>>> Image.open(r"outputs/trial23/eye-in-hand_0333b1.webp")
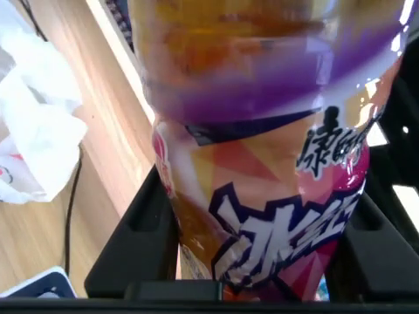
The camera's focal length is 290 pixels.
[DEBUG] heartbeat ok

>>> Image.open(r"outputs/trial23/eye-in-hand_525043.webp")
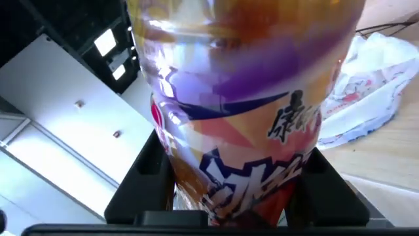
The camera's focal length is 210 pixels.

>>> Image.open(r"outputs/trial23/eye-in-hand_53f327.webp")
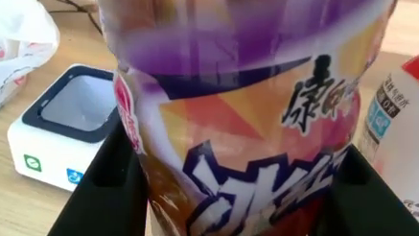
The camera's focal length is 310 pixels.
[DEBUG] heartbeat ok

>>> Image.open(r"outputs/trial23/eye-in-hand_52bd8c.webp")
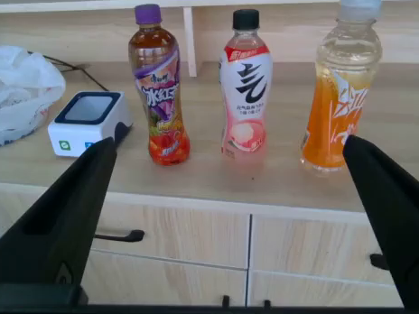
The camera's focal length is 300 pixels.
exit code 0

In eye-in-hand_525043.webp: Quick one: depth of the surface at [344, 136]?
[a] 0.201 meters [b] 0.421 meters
b

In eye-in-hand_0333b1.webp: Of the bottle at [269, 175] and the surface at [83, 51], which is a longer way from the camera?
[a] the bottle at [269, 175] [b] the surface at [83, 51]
b

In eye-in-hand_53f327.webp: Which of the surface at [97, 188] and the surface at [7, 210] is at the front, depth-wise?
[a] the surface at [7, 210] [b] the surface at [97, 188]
b

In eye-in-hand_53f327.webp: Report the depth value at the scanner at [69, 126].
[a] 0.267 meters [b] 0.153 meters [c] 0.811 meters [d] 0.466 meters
a

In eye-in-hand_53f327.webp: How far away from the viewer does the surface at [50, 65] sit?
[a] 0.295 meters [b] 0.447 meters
b

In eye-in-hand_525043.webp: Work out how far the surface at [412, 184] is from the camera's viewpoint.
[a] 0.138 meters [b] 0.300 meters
b

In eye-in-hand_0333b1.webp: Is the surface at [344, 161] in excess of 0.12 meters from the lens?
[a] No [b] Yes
a

